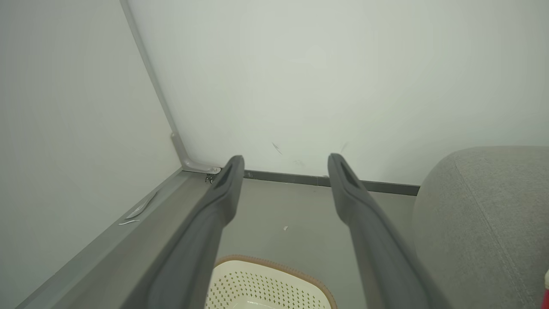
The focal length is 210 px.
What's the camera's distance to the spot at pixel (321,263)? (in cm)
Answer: Looks like 59.9 centimeters.
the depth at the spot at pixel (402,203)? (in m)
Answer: That's 0.732 meters.
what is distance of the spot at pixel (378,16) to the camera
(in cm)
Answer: 51.7 centimeters or so.
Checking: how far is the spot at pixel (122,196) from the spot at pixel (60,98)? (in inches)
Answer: Approximately 14.3 inches.
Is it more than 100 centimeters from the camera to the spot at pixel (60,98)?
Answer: No.
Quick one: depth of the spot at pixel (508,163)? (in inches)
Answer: The depth is 13.0 inches.
